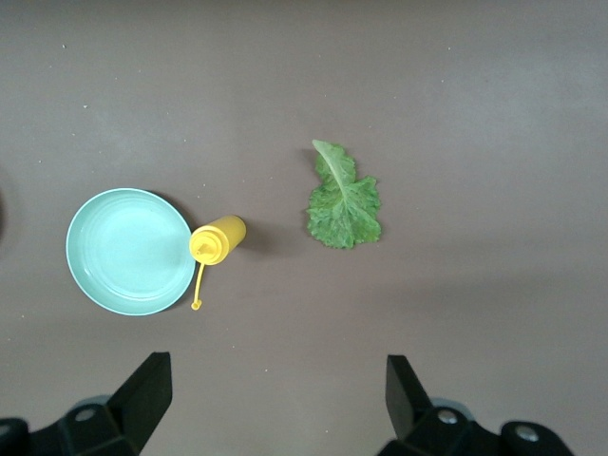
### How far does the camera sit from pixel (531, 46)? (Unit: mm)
527 millimeters

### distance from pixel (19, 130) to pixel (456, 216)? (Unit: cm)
68.0 centimeters

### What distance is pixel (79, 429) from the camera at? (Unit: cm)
9.9 centimeters

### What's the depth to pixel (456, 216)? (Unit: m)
0.566 meters

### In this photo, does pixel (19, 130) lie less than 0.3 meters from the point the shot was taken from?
no

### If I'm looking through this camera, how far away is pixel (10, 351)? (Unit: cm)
60.8 centimeters

